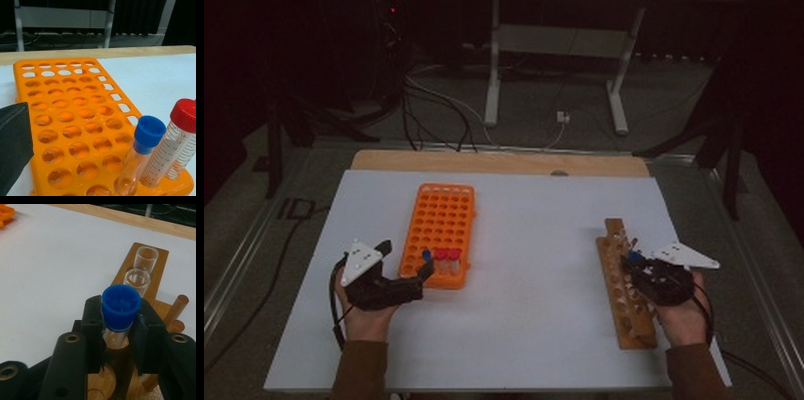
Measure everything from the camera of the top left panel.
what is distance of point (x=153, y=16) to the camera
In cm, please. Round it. The camera sees point (x=153, y=16) at a depth of 246 centimetres.
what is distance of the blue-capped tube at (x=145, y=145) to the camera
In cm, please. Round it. The camera sees the blue-capped tube at (x=145, y=145) at a depth of 12 centimetres.
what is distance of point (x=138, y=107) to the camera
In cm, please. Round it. The camera sees point (x=138, y=107) at a depth of 33 centimetres.
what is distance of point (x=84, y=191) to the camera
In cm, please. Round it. The camera sees point (x=84, y=191) at a depth of 15 centimetres.
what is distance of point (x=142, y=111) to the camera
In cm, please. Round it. The camera sees point (x=142, y=111) at a depth of 32 centimetres.
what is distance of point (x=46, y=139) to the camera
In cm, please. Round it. The camera sees point (x=46, y=139) at a depth of 19 centimetres.
